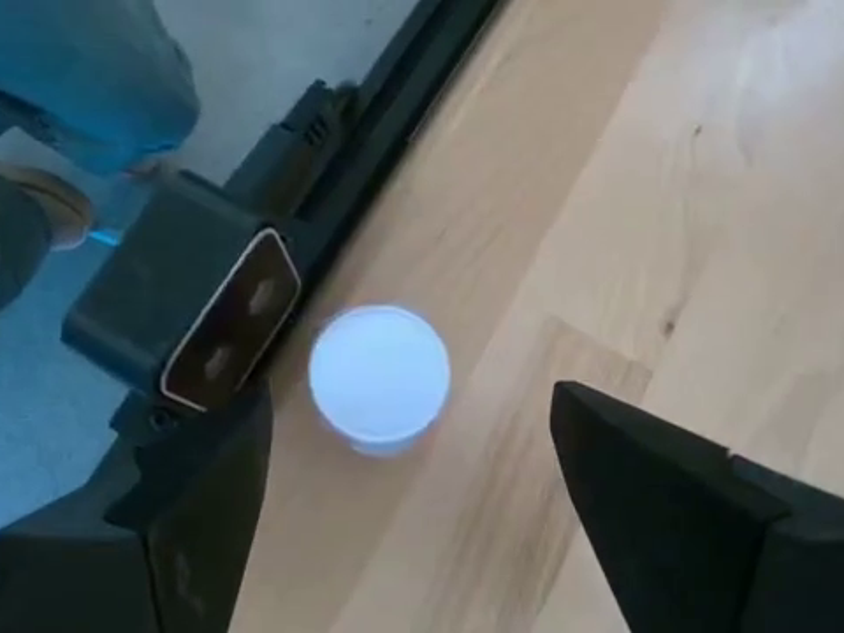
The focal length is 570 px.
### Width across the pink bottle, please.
27 mm.

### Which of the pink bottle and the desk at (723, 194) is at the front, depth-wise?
The pink bottle.

